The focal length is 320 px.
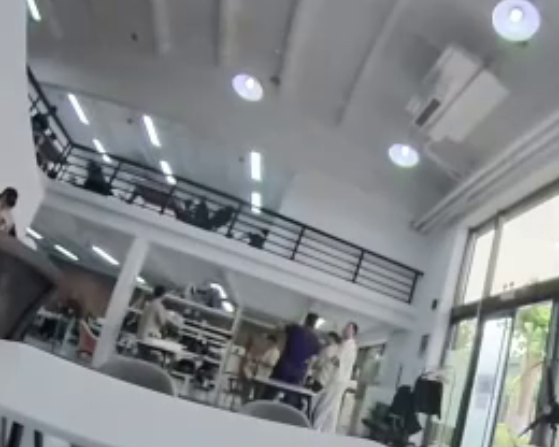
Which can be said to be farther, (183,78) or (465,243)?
(183,78)

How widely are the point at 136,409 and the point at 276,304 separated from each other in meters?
5.609

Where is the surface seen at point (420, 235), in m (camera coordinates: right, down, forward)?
(2.709, 0.128, 6.185)

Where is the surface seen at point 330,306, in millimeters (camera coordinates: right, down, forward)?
(838, 1438, 5737)

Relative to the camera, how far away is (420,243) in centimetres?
612.4

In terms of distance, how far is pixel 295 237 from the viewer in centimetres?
625.7

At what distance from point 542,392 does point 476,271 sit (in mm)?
2685

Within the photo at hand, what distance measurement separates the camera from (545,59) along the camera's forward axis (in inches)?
129.61

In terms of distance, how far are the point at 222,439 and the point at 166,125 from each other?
23.783ft

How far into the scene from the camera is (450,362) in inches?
164.22

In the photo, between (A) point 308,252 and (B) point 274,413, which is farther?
(A) point 308,252

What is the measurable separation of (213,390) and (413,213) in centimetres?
495.0

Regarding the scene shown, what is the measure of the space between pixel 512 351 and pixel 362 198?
13.639 feet

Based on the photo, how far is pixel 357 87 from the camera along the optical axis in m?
5.540

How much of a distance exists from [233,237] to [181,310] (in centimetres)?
155.6

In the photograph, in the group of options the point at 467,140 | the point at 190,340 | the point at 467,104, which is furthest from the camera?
the point at 190,340

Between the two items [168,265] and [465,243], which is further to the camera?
[168,265]

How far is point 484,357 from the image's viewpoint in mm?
3485

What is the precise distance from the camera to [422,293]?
18.239 ft

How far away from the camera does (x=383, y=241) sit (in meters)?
6.139

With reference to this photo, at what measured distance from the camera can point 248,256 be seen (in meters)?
5.943

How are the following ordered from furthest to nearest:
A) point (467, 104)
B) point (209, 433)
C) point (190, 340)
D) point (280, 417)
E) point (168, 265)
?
point (168, 265), point (190, 340), point (467, 104), point (280, 417), point (209, 433)

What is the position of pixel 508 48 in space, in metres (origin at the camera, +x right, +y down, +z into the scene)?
(2.568, -2.511, 3.552)
